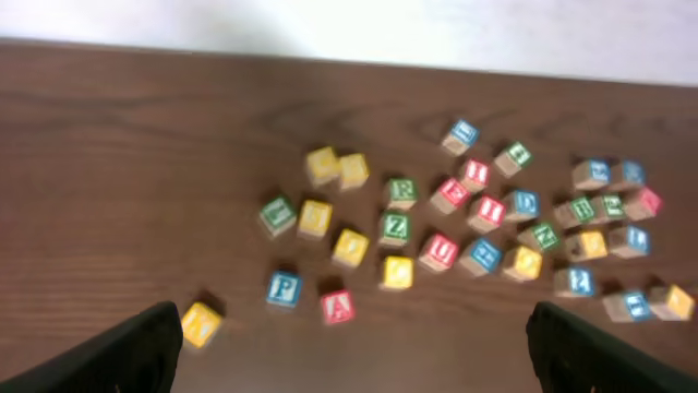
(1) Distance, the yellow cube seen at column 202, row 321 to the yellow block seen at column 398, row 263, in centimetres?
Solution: Around 20.6 centimetres.
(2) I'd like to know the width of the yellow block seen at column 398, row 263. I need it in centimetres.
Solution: Around 3.1 centimetres.
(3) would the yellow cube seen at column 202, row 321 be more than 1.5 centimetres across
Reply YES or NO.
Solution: YES.
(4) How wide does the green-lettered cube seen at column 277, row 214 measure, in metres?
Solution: Around 0.035 metres.
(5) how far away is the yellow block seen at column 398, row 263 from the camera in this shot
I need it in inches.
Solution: Around 15.3 inches.
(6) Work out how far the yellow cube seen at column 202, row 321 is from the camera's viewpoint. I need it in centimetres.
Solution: Around 33.8 centimetres.
